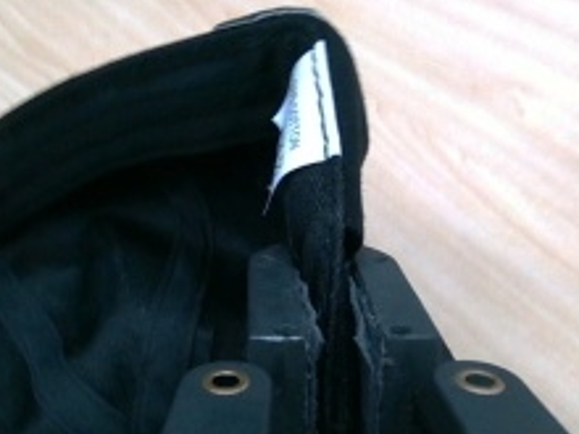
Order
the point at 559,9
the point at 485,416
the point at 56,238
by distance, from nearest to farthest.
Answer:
1. the point at 485,416
2. the point at 56,238
3. the point at 559,9

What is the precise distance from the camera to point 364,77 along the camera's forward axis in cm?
31.6

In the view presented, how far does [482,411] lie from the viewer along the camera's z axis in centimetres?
6.5

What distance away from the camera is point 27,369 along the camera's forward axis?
18.4 cm

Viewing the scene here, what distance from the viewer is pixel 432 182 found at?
0.263 meters

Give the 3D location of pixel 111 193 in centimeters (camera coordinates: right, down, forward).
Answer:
(-6.6, -0.9, 20.9)

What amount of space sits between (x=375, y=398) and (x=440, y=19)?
0.323 meters

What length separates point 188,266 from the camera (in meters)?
0.205

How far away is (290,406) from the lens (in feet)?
0.250

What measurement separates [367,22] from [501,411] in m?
0.321

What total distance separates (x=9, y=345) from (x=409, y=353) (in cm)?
16.0

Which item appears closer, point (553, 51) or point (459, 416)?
point (459, 416)

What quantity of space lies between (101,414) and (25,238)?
0.246 ft

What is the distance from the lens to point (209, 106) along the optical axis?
17.3cm

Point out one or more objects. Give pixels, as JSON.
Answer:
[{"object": "white label", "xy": [303, 119]}]

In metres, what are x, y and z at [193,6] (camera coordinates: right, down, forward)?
(-0.060, -0.131, 0.363)

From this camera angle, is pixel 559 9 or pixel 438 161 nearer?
pixel 438 161

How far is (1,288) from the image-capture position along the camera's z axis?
7.86 inches
